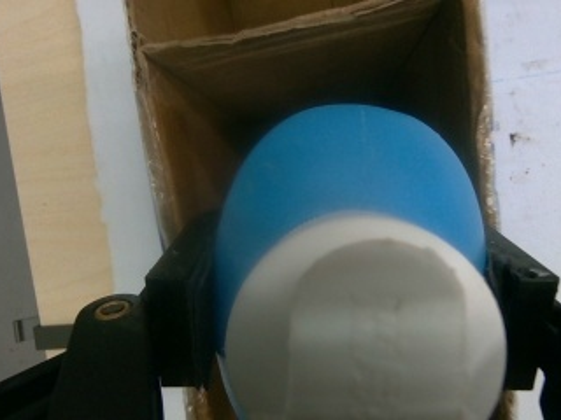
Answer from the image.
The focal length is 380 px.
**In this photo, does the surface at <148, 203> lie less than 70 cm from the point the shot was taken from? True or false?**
True

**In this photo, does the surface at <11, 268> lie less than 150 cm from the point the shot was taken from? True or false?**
True

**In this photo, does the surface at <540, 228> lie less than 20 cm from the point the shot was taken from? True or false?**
False

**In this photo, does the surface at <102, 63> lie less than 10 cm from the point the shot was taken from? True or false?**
False

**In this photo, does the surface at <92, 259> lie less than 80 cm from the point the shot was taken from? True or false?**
True

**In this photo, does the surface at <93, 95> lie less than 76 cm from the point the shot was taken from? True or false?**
True

